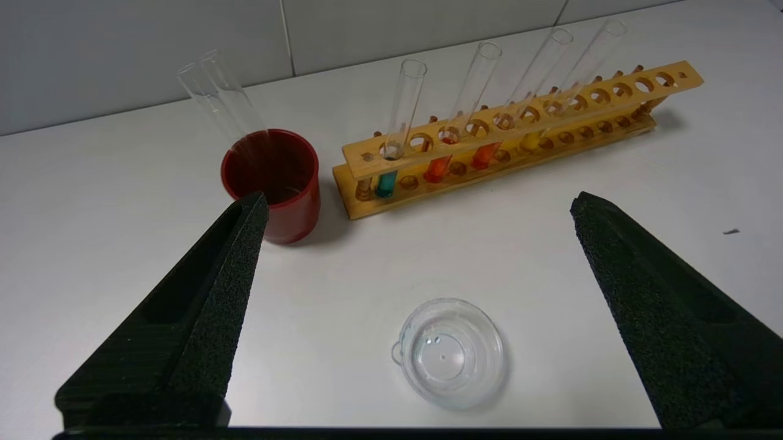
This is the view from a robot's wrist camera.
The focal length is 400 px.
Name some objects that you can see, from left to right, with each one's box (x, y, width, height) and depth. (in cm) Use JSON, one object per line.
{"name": "red plastic cup", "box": [221, 129, 100, 115], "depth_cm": 39.5}
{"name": "wooden test tube rack", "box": [333, 61, 370, 159], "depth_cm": 41.5}
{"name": "clear glass bowl", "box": [392, 298, 114, 111], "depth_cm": 36.4}

